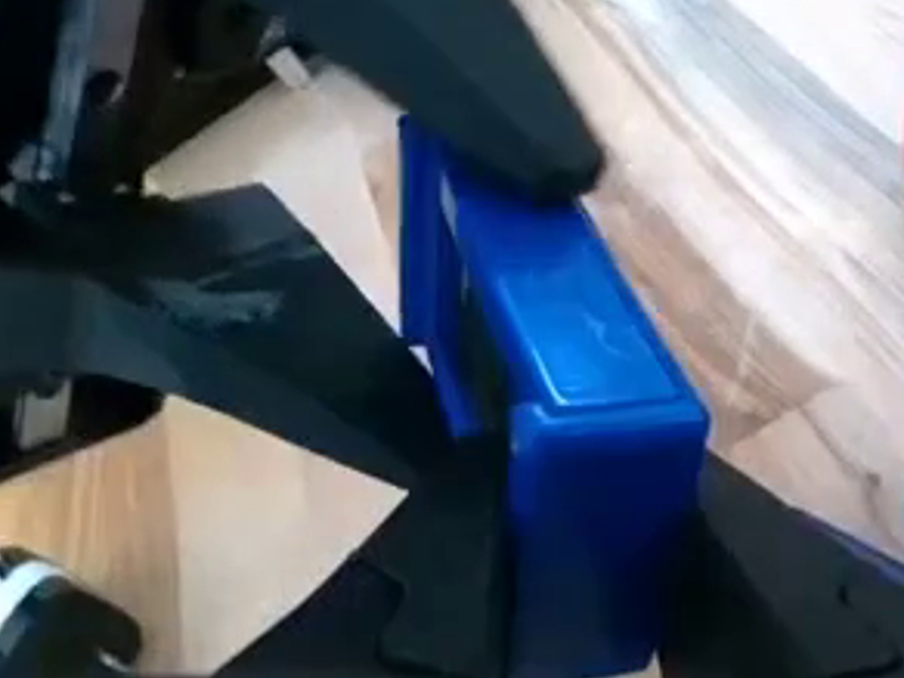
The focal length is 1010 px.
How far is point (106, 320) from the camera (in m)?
0.140
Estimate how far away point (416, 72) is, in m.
0.107
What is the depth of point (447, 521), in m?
0.082
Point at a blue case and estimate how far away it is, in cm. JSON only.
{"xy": [521, 311], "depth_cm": 9.1}
